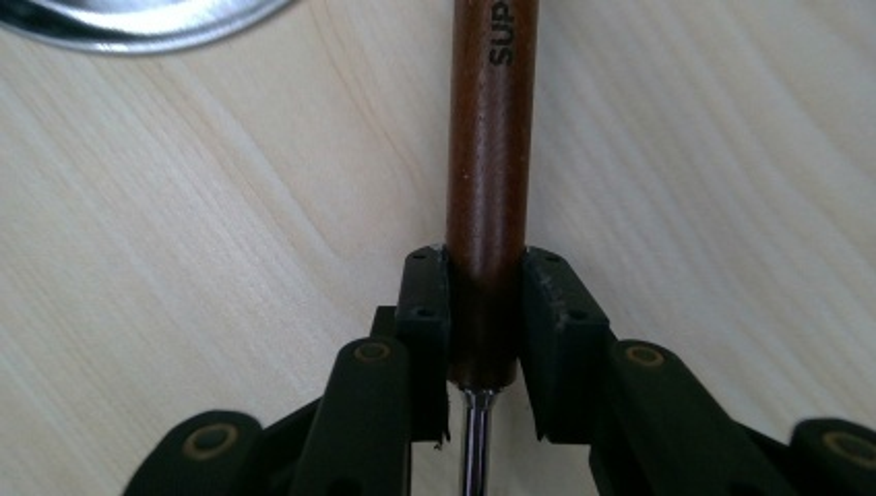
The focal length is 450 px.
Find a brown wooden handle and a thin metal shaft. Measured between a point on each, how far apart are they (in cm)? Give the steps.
Brown wooden handle: pixel (494, 23), depth ≈ 7.8 cm
Thin metal shaft: pixel (478, 397), depth ≈ 9.0 cm
Gap across the image ≈ 6.9 cm
Depth gap = 9.0 - 7.8 = 1.2 cm
Distance = √(gap across the image² + depth gap²) = √(6.9² + 1.2²) = 7.0 cm
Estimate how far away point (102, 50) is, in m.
0.115
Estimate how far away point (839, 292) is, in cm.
12.4
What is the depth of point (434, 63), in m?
0.118
